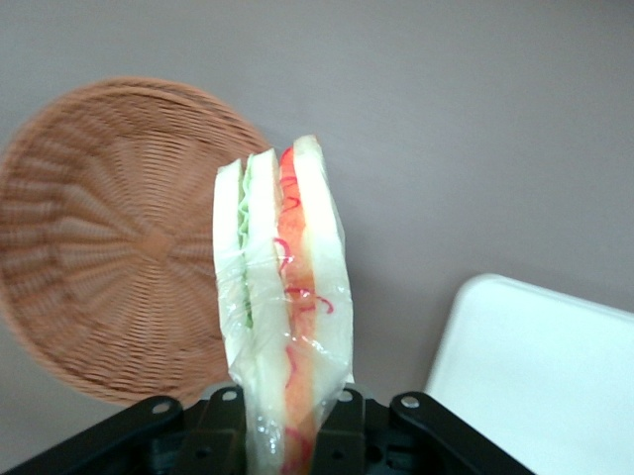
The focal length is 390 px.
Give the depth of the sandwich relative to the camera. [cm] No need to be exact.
13 cm

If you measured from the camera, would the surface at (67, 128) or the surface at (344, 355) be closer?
The surface at (344, 355)

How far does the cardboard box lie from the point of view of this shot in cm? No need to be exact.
I don't see a cardboard box.

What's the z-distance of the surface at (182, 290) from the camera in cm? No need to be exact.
38 cm

